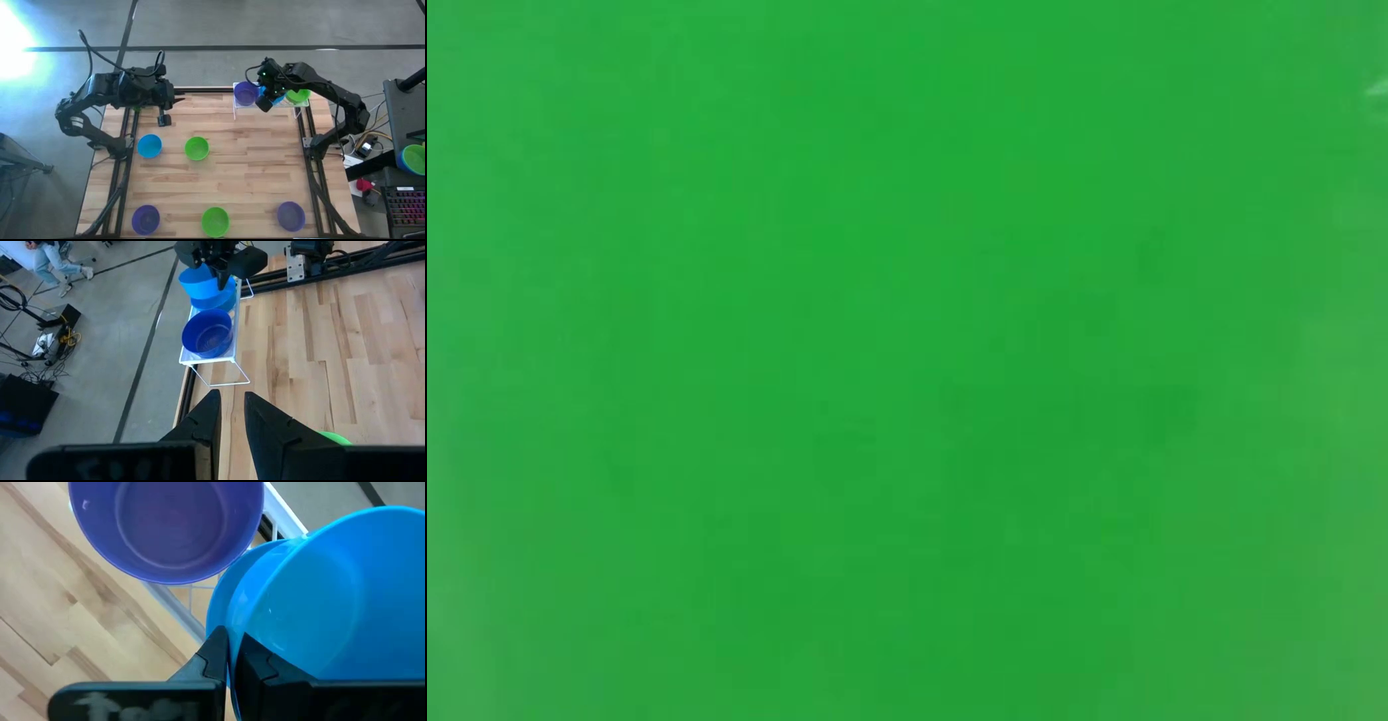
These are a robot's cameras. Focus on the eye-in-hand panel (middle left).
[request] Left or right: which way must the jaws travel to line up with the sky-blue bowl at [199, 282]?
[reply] left
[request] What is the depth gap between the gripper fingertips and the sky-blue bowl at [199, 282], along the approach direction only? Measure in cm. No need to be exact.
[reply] 39
